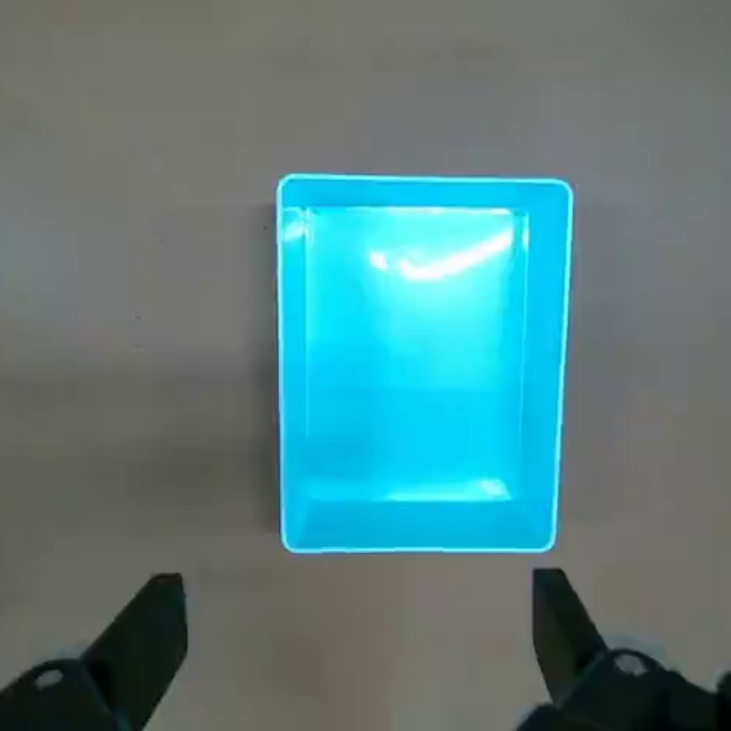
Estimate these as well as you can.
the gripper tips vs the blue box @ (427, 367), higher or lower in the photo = lower
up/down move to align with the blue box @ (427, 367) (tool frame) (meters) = up: 0.004
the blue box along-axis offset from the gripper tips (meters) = 0.439
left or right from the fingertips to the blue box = right
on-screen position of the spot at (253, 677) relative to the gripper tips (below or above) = below
